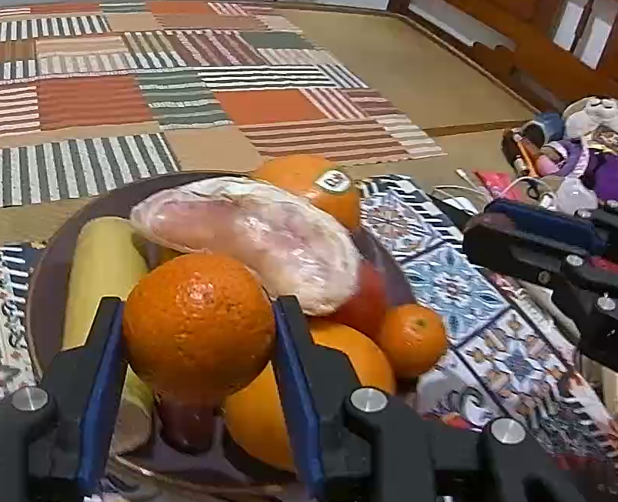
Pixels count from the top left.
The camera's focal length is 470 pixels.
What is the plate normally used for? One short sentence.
It is used for holding or serving food.
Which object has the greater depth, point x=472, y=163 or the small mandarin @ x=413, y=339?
Point x=472, y=163.
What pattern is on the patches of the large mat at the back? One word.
Stripes
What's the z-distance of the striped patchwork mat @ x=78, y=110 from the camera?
~65.7 cm.
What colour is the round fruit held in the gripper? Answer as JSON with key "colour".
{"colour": "orange"}
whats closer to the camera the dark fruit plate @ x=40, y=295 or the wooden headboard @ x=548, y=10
The dark fruit plate.
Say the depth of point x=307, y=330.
~10.7 cm.
